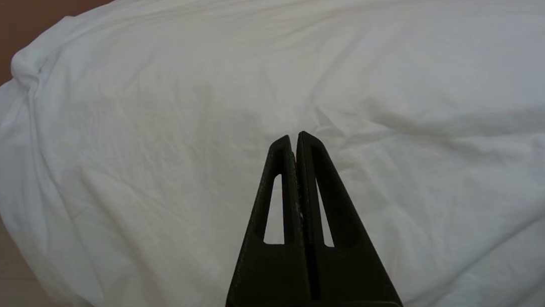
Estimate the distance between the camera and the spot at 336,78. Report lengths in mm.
The depth is 340 millimeters.
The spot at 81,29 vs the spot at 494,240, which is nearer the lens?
Closer: the spot at 494,240
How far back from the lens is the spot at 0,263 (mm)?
It's 890 millimeters away.
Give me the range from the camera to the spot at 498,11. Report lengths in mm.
It's 400 millimeters away.
